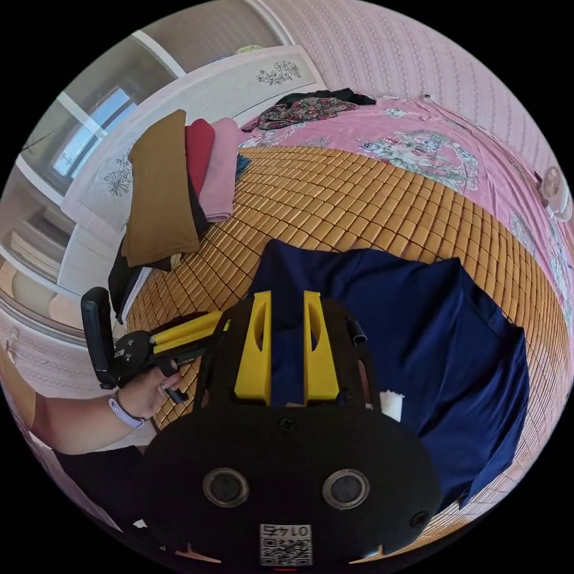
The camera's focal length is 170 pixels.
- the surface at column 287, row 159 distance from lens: 14.6 inches
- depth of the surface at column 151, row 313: 13.7 inches
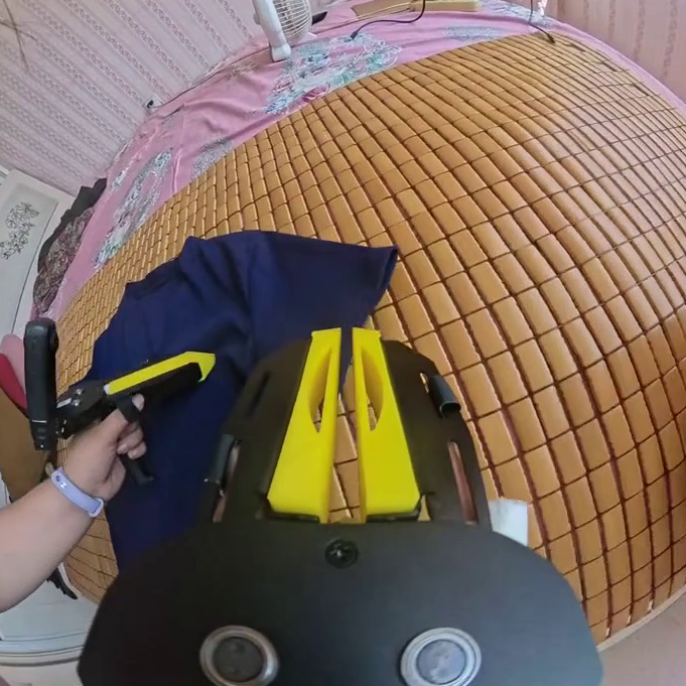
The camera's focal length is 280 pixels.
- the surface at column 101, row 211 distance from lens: 28.2 inches
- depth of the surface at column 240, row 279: 11.7 inches
